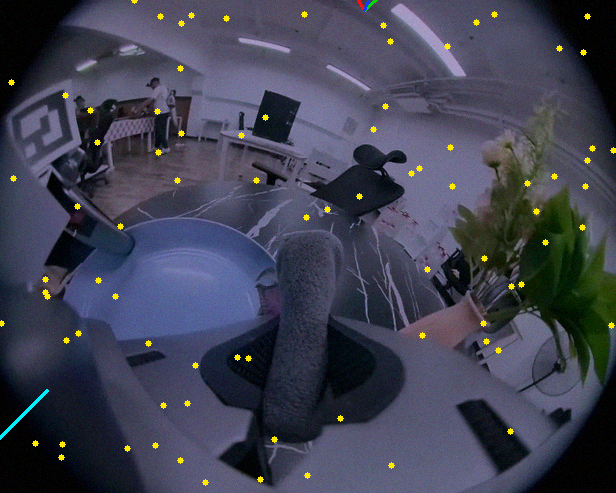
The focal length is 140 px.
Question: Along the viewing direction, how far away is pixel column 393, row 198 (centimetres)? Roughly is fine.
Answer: ~52 centimeters

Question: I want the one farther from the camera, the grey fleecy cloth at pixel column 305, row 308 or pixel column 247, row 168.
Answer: Pixel column 247, row 168

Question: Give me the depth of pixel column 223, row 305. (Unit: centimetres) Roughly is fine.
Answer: ~14 centimeters

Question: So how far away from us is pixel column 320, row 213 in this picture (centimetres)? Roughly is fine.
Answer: ~42 centimeters

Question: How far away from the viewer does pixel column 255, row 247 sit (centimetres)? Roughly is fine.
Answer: ~18 centimeters

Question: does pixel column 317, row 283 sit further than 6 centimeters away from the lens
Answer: Yes

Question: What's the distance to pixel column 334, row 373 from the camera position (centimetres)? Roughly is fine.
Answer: ~8 centimeters

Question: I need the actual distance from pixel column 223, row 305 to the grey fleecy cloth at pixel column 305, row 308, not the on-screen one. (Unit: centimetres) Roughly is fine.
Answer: ~11 centimeters

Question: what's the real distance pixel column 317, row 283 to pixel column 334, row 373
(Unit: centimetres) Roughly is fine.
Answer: ~6 centimeters

